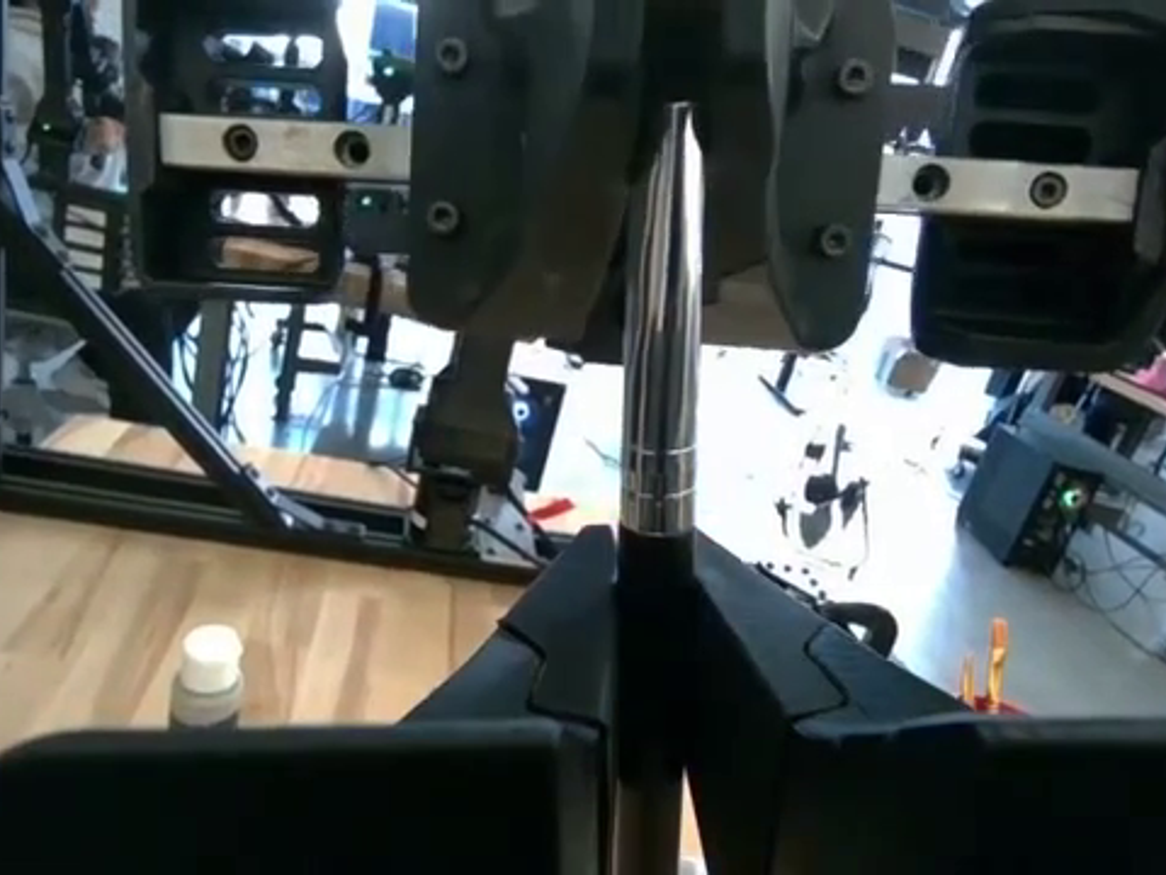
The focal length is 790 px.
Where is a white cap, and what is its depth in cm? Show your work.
Pixel: (210, 647)
Edges: (211, 625), (211, 691)
Apparent size = 691 - 625 = 66 px
Actual size ≈ 3.2 cm
Depth = focal length × actual size / apparent size = 790 × 3.2 / 66 = 38.3 cm
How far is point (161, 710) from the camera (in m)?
0.467
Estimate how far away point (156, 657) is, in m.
0.506
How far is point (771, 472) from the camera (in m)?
3.400
